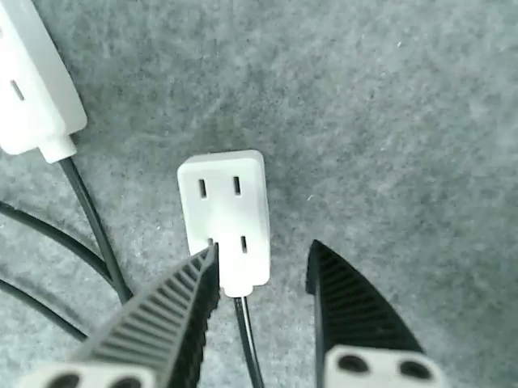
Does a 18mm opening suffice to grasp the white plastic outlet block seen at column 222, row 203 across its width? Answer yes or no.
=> no
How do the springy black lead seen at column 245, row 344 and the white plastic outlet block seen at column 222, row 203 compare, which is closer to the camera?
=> That's the white plastic outlet block.
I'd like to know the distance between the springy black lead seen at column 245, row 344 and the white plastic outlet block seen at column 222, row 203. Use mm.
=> I'd say 79mm.
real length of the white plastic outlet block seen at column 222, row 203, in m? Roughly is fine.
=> 0.06m.
